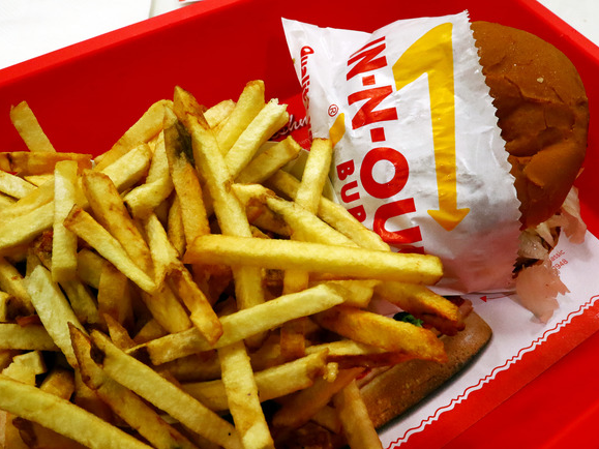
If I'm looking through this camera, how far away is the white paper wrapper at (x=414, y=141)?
about 0.277m

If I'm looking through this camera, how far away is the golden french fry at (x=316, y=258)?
about 0.221m

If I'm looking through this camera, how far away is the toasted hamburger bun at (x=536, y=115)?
about 0.265m

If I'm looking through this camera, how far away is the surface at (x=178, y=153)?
about 0.243m

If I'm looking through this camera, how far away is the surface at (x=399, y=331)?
about 0.226m

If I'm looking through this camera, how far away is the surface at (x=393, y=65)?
about 0.291m

